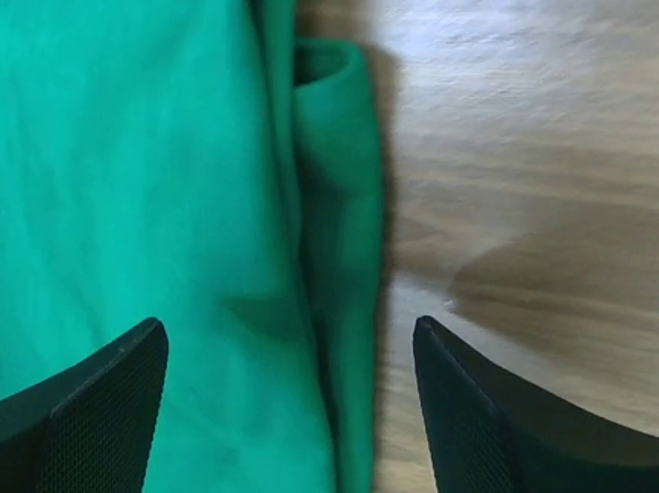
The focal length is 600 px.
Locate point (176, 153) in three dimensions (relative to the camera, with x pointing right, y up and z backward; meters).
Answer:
(-0.041, 0.025, -0.158)

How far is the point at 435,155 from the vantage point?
5.81 inches

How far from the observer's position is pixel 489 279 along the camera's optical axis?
5.93 inches

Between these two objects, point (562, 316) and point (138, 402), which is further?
point (562, 316)

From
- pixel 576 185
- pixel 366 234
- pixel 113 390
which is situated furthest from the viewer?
pixel 366 234

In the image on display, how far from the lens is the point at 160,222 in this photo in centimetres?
16.9

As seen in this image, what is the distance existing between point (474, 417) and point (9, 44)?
174mm

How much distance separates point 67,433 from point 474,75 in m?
0.111

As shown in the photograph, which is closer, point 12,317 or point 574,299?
point 574,299

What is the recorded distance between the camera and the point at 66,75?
0.171 meters

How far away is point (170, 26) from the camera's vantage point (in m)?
0.148

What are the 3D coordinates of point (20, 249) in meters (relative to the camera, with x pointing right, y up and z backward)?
(-0.114, -0.001, -0.215)

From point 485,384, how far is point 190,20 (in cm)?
10.8

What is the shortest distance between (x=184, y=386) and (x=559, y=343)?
0.364 ft

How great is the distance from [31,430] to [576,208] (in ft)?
0.382

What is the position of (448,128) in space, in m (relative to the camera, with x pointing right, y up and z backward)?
(0.028, 0.028, -0.144)

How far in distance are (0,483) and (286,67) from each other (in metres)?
0.105

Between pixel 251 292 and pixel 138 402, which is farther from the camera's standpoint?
pixel 251 292

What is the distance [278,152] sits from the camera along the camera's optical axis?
145mm

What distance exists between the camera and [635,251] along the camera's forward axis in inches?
5.20

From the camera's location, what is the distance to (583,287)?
0.140 meters

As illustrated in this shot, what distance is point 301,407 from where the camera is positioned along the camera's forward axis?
0.560ft

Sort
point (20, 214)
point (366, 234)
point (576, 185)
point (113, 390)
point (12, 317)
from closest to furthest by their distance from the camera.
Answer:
1. point (113, 390)
2. point (576, 185)
3. point (366, 234)
4. point (20, 214)
5. point (12, 317)
